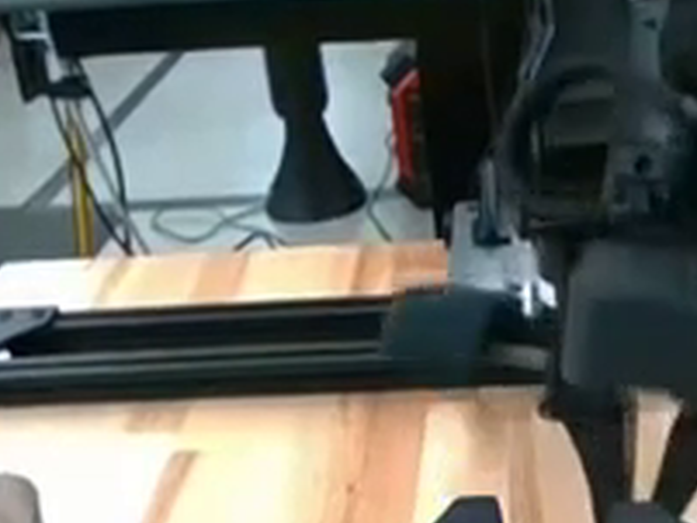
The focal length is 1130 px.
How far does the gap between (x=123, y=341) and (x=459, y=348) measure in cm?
35.6

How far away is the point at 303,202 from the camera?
2871 millimetres

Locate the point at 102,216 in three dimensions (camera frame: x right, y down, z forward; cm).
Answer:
(-24.4, -4.3, 117.1)

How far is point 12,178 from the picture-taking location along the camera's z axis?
135.65 inches

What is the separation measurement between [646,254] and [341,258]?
0.444m

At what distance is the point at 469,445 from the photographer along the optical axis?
0.557 m

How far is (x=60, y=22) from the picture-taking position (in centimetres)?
96.0

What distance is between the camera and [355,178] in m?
2.898

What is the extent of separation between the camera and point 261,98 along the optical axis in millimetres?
3763

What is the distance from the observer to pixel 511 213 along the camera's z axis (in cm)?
57.5

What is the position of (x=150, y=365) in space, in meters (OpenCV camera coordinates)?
(-0.110, 0.060, 0.646)

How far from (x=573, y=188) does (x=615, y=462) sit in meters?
0.201

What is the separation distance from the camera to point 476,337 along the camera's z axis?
0.372 m

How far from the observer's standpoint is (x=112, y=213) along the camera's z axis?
1190 millimetres

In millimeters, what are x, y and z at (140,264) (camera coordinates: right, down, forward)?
(-139, 4, 783)

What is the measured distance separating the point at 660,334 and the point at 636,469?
0.379ft

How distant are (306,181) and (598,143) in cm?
234.6
